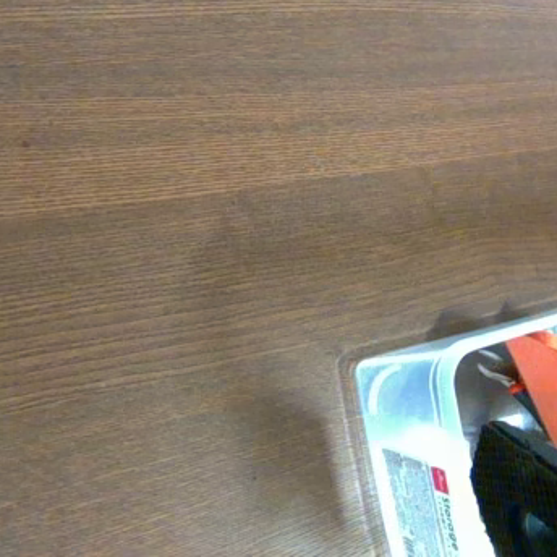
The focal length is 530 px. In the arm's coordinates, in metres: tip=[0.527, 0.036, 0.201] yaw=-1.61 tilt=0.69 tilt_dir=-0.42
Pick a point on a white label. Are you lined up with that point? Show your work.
White label: at (418, 484)
Spot straight below the gripper: (116, 392)
Error right in the picture ≈ 0.156 m
Error up in the picture ≈ -0.047 m
Picture right, in the arm's axes = (cos(yaw), sin(yaw)) = (cos(-1.61), sin(-1.61)) = (-0.039, -0.999)
Picture up, in the arm's axes = (-sin(yaw), cos(yaw)) = (0.999, -0.039)
Move = error right * picture right + error up * picture up = 0.156 * (-0.039, -0.999) + (-0.047) * (0.999, -0.039) = (-0.053, -0.154) m
New position = tip + move = (0.527, 0.036) + (-0.053, -0.154) = (0.474, -0.118) m
Distance to move = sqrt((-0.053)^2 + (-0.154)^2) = 0.163 m
Lined up (within 0.02 m)? 0.163 >= 0.02, so no
